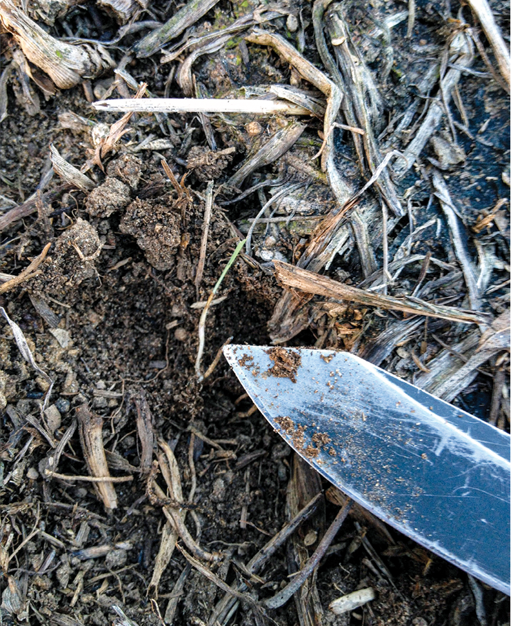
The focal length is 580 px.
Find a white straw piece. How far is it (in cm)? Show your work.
Location: (199, 106)
Endpoints: (92, 104), (309, 111)
Size in pixels = √((309 - 92)² + (111 - 104)²) = 217 px
Real size ≈ 6.1 cm
Depth = focal length × real size / size in pixels = 580 × 6.1 / 217 = 16.3 cm
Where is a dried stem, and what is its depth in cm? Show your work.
Location: (368, 297)
Endpoints: (275, 274), (486, 323)
Size in pixels = √((486 - 275)² + (323 - 274)²) = 217 px
Real size ≈ 5.8 cm
Depth = focal length × real size / size in pixels = 580 × 5.8 / 217 = 15.5 cm
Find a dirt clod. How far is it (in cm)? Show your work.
Location: (108, 198)
Endpoints: (87, 211), (127, 186)
Size in pixels = √((127 - 87)² + (211 - 186)²) = 47 px
Real size ≈ 1.3 cm
Depth = focal length × real size / size in pixels = 580 × 1.3 / 47 = 16.0 cm
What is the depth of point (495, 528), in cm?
14.3
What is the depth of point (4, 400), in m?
0.16
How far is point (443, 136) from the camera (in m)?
0.16
